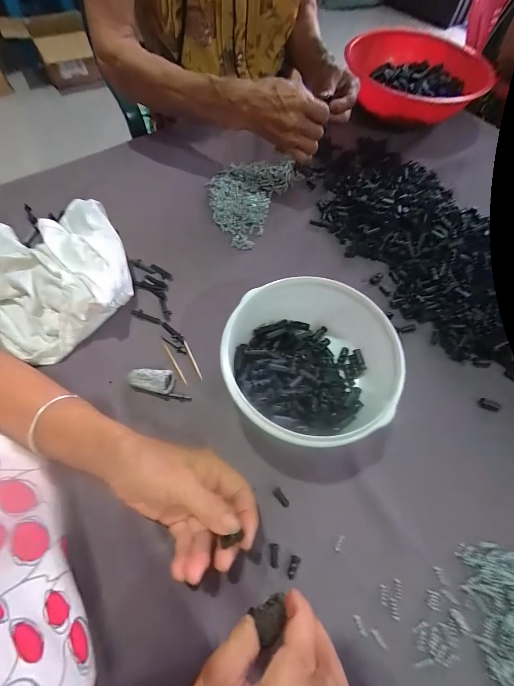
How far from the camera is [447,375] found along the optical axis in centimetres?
34.0

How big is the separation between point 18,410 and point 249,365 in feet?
0.700

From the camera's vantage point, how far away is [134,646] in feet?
0.753

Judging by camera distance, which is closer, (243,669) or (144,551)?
(243,669)

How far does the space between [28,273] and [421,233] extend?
49.5cm

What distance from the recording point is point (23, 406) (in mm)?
263

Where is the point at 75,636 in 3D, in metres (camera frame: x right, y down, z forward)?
(-0.125, 0.202, 0.201)

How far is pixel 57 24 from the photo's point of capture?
1250mm

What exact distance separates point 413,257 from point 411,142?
270mm

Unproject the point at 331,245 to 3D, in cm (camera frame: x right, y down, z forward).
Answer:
(10.7, -13.9, 41.8)

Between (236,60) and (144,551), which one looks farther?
(236,60)

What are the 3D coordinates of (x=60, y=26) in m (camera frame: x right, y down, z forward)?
(-0.838, -1.347, 1.244)

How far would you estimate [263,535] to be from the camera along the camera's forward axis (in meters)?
0.267

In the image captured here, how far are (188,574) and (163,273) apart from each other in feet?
1.054

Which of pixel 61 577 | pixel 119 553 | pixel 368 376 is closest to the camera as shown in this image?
pixel 61 577

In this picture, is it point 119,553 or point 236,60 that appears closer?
point 119,553

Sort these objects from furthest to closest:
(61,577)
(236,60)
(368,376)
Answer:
(236,60)
(368,376)
(61,577)

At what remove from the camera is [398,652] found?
0.760ft

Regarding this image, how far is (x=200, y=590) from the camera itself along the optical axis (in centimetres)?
24.7

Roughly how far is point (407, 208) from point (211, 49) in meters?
0.410

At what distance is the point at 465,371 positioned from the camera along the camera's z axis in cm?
34.0

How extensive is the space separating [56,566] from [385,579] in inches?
10.44

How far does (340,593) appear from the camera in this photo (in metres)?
0.247
